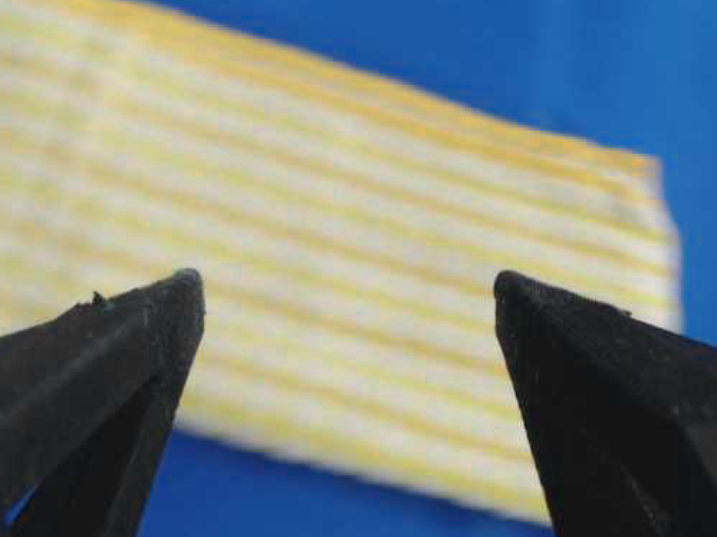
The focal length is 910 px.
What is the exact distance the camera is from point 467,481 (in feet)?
0.907

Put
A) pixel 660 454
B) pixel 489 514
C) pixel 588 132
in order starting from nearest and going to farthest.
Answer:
pixel 660 454 → pixel 489 514 → pixel 588 132

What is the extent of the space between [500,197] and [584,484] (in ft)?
0.645

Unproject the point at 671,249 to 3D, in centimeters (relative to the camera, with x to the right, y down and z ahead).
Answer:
(11.3, -0.7, 33.2)

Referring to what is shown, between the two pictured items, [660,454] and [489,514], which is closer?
[660,454]

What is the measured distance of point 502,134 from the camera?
33.1cm

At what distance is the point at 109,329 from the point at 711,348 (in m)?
0.079

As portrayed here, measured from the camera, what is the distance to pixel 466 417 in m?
0.284

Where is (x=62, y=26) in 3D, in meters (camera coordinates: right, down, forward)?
(-0.096, -0.079, 0.295)

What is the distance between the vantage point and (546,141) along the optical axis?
335mm

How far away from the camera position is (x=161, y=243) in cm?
28.0

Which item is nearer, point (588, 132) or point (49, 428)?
point (49, 428)

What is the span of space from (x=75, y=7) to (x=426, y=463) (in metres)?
0.185

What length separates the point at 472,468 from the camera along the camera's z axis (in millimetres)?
278

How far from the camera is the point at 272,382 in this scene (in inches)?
10.64

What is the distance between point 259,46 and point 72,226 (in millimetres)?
93

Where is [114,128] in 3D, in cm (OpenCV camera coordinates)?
(-7.8, -4.5, 28.9)

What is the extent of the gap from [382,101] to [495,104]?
45 millimetres

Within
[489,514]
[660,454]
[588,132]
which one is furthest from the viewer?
[588,132]

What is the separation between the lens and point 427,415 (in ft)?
0.921

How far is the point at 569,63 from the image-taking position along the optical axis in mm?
357

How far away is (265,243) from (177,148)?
0.042 meters
